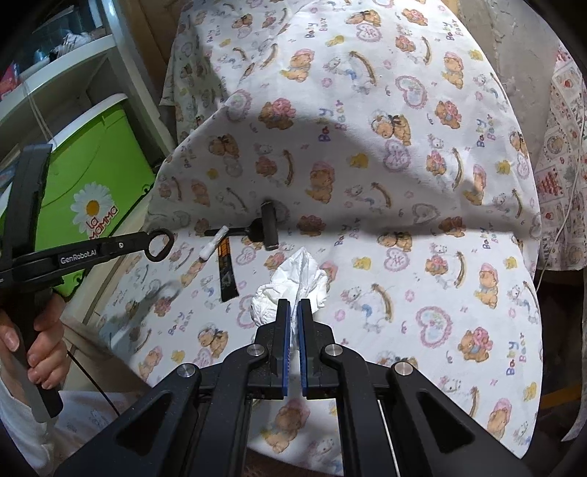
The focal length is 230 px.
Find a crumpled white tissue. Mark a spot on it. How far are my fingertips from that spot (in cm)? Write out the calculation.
Where the fingertips would meet: pixel (295, 309), depth ≈ 12.9 cm
Crumpled white tissue: pixel (294, 283), depth ≈ 14.6 cm
Forward = object depth − fingertip depth = 14.6 − 12.9 = 1.7 cm
Right of the fingertips ≈ -0.1 cm
Down from the fingertips ≈ -1.3 cm
Straight-line distance = √(forward² + right² + down²) = √(1.7² + (-0.1)² + (-1.3)²) = 2.1 cm
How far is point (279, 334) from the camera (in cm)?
8.5
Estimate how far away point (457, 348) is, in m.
0.130
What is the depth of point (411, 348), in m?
0.145
